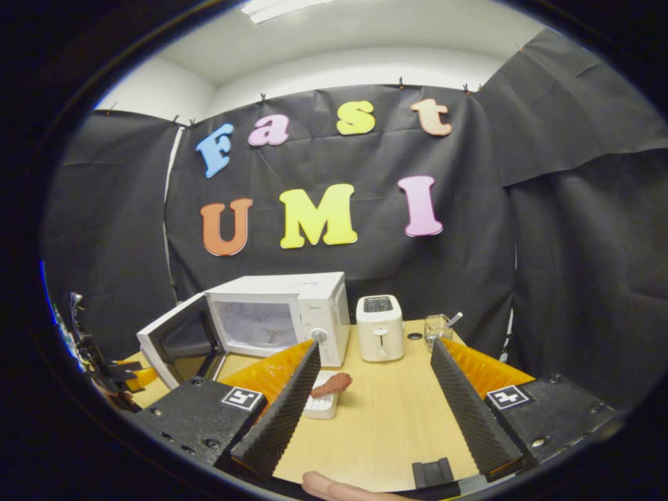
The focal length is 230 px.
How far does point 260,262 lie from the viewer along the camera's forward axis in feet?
3.46

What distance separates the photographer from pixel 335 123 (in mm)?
996

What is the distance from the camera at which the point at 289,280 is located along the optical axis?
75.0 cm

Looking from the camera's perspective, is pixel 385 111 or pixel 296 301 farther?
pixel 385 111

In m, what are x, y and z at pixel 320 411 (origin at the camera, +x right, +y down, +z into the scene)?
(-0.043, 0.357, 0.332)

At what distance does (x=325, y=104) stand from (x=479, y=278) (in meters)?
1.32

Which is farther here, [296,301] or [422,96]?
[422,96]

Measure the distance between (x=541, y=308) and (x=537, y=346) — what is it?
7.91 inches

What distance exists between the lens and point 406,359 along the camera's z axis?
0.56 meters

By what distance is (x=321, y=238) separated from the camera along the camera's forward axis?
102.4 cm

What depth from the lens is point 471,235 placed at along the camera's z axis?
0.86 metres

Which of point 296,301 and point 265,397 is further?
point 296,301

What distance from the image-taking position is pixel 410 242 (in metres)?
0.93

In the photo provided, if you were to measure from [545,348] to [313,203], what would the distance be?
4.191 feet

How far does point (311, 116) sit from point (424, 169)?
27.00 inches

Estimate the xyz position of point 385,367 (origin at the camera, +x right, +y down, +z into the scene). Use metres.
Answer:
(0.133, 0.371, 0.534)

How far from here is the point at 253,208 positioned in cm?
104.9
